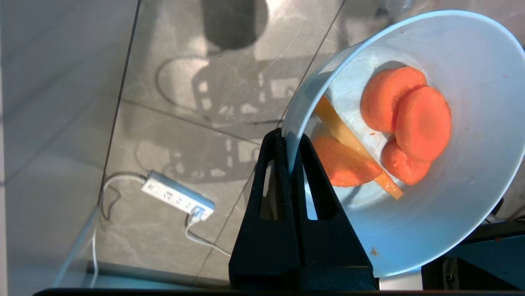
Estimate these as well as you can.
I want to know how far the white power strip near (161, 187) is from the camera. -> 27.8 in
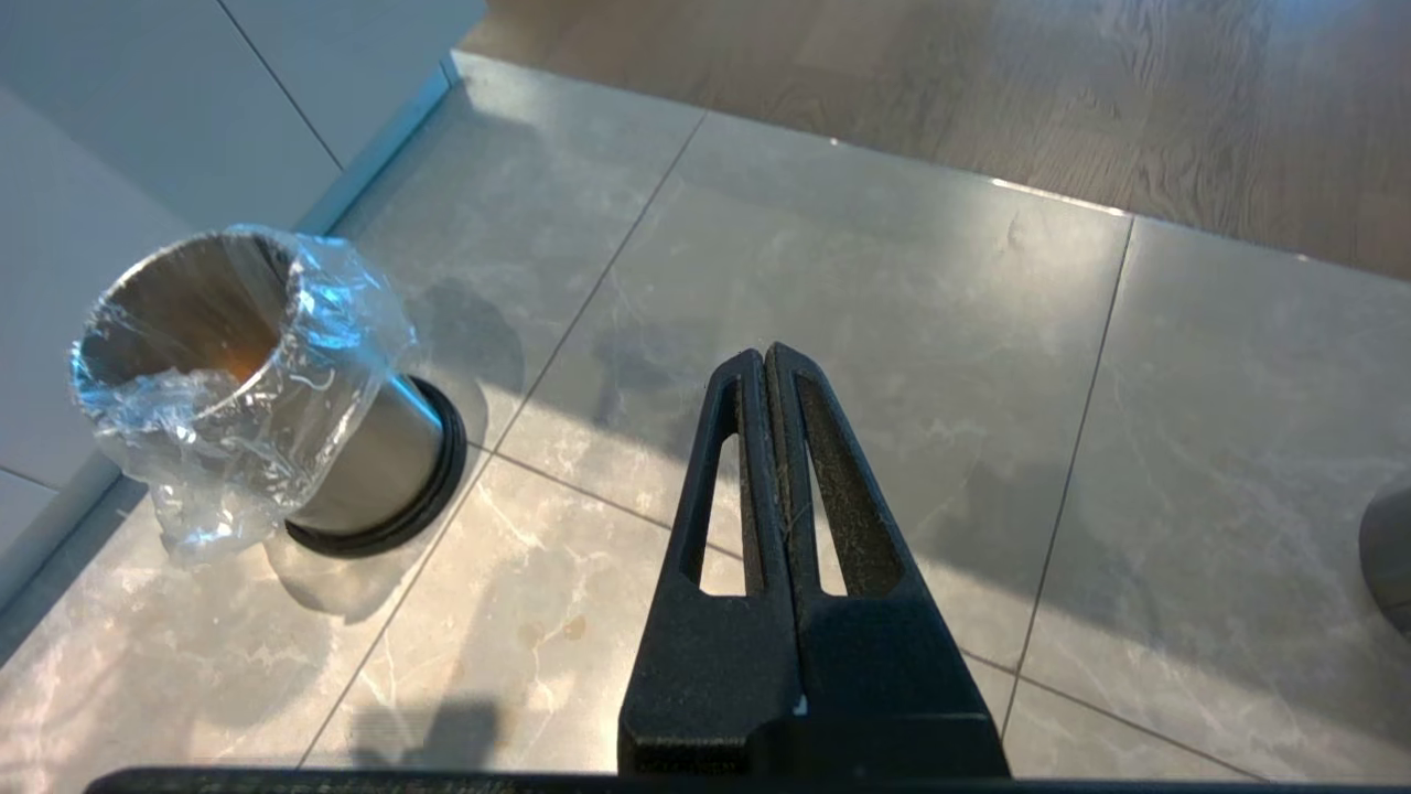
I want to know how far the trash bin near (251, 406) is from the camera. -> 20.3 in
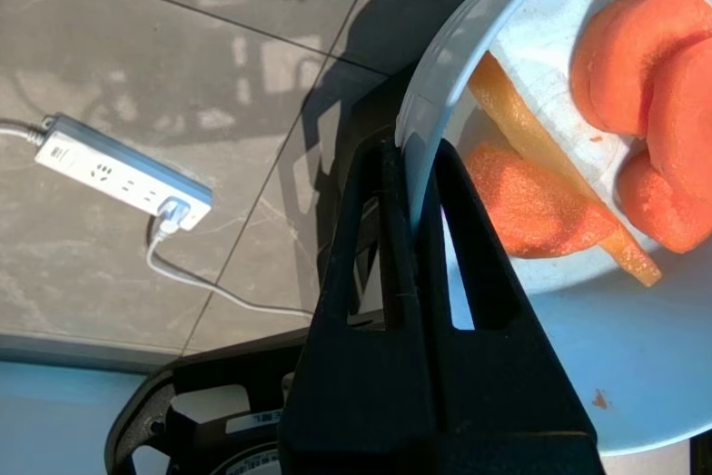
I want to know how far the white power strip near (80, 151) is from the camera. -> 26.0 in
